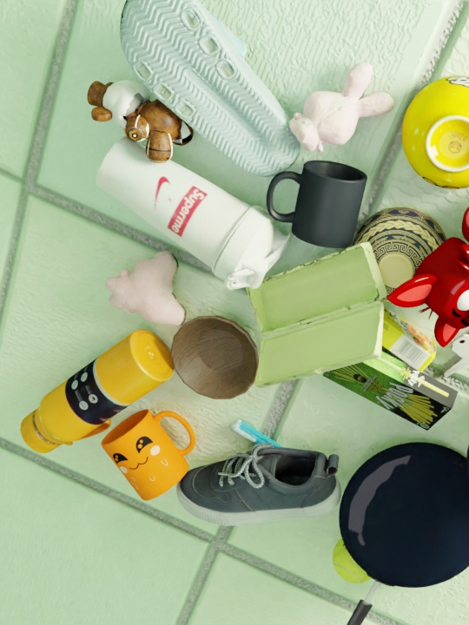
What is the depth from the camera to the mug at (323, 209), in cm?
88.1
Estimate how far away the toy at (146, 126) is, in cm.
88.6
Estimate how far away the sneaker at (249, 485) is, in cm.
103.5
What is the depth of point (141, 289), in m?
0.96
